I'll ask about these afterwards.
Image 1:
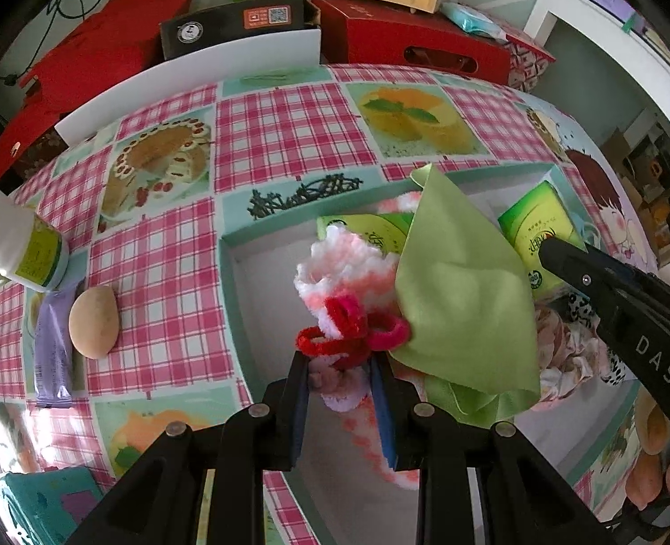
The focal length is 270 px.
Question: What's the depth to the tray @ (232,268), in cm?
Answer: About 14.0 cm

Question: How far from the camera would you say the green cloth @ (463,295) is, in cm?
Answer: About 11.3 cm

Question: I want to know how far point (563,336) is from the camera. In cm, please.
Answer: About 12.2 cm

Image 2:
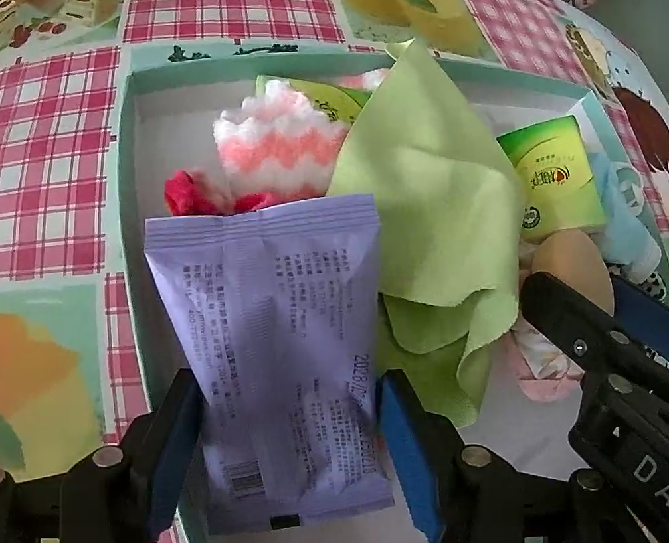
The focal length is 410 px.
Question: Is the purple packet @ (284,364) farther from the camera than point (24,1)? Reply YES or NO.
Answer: NO

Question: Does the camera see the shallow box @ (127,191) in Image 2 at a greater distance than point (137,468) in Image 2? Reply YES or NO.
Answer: YES

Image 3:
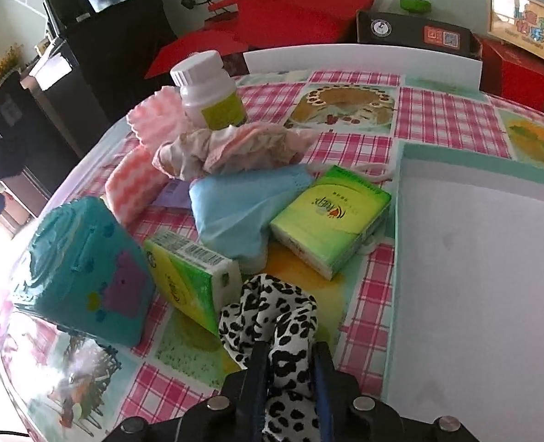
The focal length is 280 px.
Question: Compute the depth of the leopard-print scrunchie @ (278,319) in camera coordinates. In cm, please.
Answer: About 11.5 cm

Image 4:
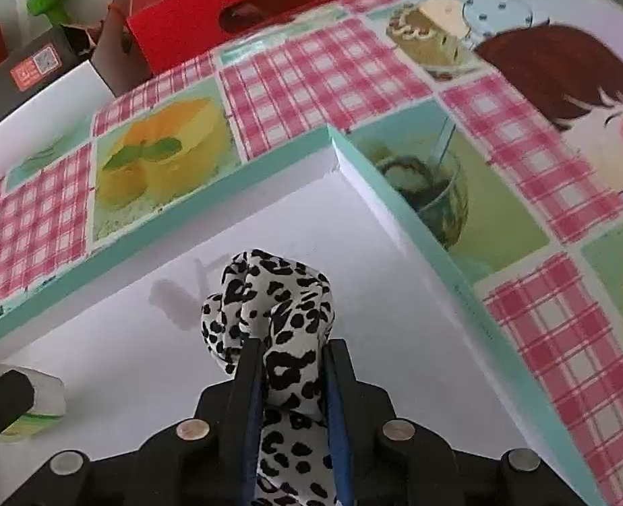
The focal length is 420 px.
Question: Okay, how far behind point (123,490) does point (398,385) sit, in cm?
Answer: About 9.3 cm

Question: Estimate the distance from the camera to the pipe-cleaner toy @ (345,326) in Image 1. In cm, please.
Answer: About 10.7 cm

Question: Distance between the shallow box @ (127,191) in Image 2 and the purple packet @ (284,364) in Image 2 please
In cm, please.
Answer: About 8.0 cm

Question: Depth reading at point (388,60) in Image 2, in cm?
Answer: About 16.9 cm

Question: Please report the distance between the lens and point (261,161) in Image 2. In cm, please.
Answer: About 12.8 cm

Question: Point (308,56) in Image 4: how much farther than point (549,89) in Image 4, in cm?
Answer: About 7.7 cm

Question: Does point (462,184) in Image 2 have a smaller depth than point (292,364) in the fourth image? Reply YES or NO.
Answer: NO

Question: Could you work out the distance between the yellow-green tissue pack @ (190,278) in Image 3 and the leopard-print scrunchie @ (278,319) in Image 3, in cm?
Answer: About 5.1 cm

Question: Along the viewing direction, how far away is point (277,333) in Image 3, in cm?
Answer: About 10.8 cm

